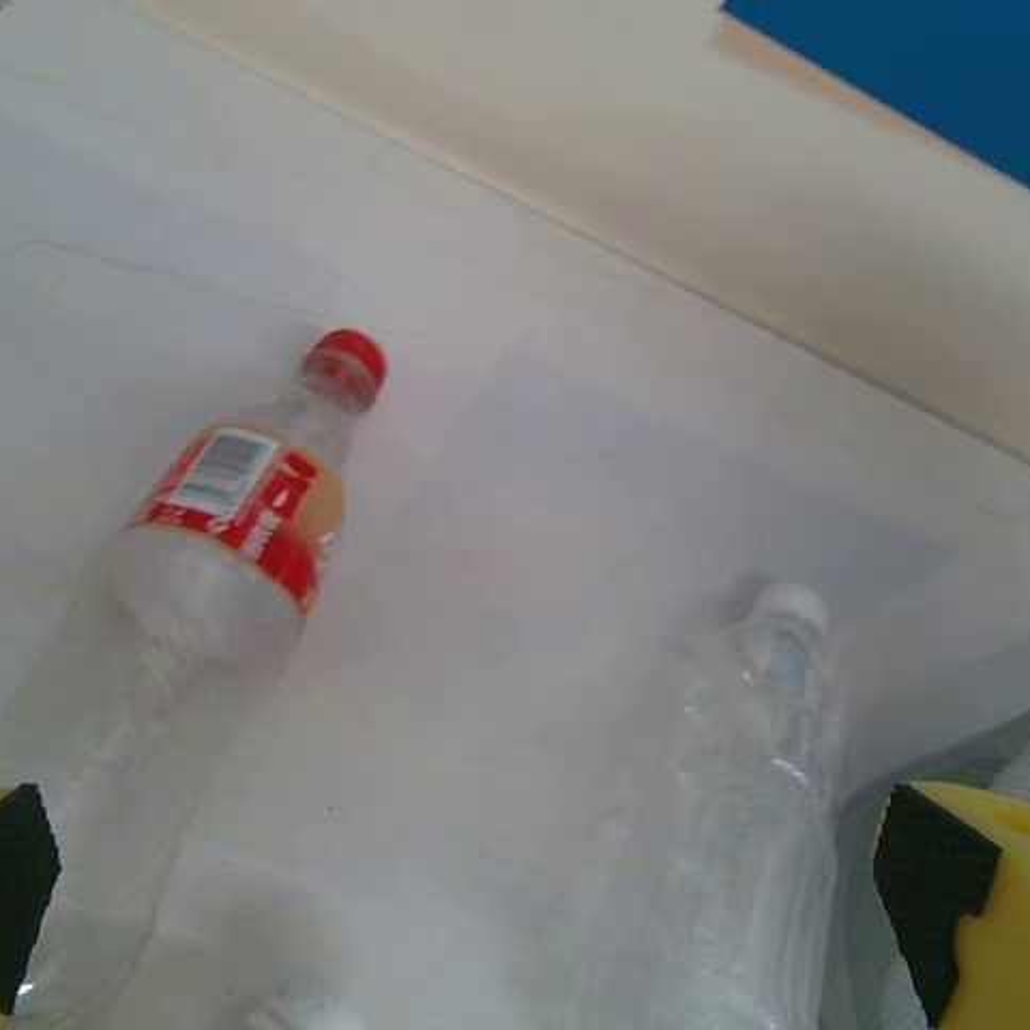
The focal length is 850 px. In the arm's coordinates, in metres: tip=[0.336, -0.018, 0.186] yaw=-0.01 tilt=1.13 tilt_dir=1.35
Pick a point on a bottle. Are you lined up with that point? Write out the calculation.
Bottle: pixel (179, 627)
Where the gripper would land, going straight down: (199, 1006)
Error right in the picture ~ -0.027 m
Error up in the picture ~ 0.083 m
Picture right, in the arm's axes = (cos(yaw), sin(yaw)) = (cos(-0.01), sin(-0.01)) = (1.000, -0.010)
Picture up, in the arm's axes = (-sin(yaw), cos(yaw)) = (0.010, 1.000)
Move = error right * picture right + error up * picture up = -0.027 * (1.000, -0.010) + 0.083 * (0.010, 1.000) = (-0.026, 0.083) m
New position = tip + move = (0.336, -0.018) + (-0.026, 0.083) = (0.310, 0.065) m
Length of the move = sqrt((-0.026)**2 + 0.083**2) = 0.087 m
Lined up (within 0.02 m)? 0.087 >= 0.02, so no
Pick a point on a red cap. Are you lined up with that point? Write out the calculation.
Red cap: pixel (355, 344)
Where the gripper would land, going straight down: (199, 1006)
Error right in the picture ~ 0.016 m
Error up in the picture ~ 0.215 m
Picture right, in the arm's axes = (cos(yaw), sin(yaw)) = (cos(-0.01), sin(-0.01)) = (1.000, -0.010)
Picture up, in the arm's axes = (-sin(yaw), cos(yaw)) = (0.010, 1.000)
Move = error right * picture right + error up * picture up = 0.016 * (1.000, -0.010) + 0.215 * (0.010, 1.000) = (0.018, 0.215) m
New position = tip + move = (0.336, -0.018) + (0.018, 0.215) = (0.354, 0.197) m
Length of the move = sqrt(0.018**2 + 0.215**2) = 0.216 m
Lined up (within 0.02 m)? 0.216 >= 0.02, so no
